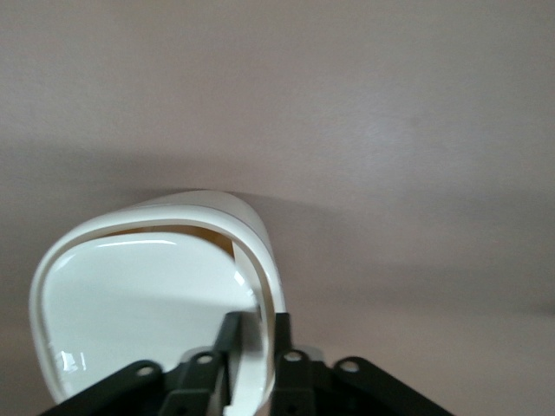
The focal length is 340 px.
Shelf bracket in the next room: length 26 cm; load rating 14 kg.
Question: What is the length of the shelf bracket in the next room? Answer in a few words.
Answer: 26 cm

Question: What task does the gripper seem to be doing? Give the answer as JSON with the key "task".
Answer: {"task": "grasping or handling a rounded object by its edge"}

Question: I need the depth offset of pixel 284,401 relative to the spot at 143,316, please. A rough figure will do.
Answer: -9 centimeters

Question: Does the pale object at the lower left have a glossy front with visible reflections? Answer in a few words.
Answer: Yes, it's shiny with reflections.

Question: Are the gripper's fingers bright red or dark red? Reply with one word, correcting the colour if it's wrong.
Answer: Black

